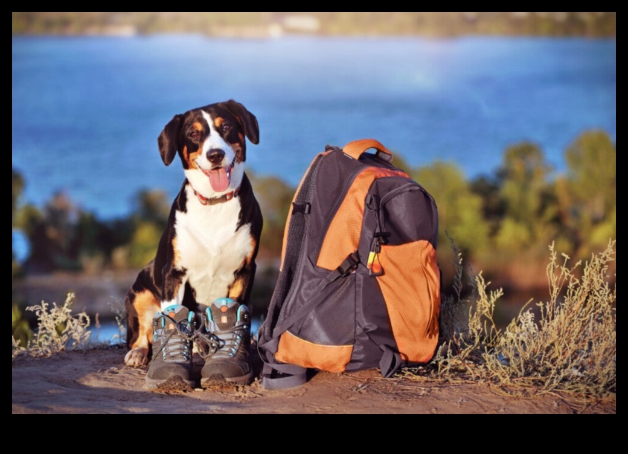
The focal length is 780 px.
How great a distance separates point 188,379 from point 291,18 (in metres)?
7.67

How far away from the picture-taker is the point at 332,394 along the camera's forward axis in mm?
3428

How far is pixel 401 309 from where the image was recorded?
3.46 metres

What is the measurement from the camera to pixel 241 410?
10.4 feet

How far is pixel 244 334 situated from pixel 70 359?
1.01 meters

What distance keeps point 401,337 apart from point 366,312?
204mm

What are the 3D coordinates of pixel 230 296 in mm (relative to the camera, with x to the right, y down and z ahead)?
(-402, 336, 3764)

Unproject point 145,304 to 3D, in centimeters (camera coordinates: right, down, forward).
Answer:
(-85, 39, 393)

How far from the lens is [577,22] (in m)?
11.0

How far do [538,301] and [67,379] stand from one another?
5855 mm

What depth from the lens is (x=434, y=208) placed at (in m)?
3.59

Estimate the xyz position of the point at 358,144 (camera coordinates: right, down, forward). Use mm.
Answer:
(211, -393, 3691)

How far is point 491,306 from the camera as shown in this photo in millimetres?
4008

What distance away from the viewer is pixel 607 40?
11.2 metres

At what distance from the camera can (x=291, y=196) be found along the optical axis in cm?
916

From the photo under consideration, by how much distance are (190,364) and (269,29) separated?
7524 mm

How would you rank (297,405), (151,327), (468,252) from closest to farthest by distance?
(297,405) < (151,327) < (468,252)

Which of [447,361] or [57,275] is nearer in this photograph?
[447,361]

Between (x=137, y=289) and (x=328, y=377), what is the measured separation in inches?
43.1

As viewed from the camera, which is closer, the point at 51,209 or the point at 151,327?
the point at 151,327

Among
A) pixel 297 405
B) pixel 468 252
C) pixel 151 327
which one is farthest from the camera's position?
pixel 468 252

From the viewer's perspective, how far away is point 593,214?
10359 mm

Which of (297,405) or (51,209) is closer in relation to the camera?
(297,405)
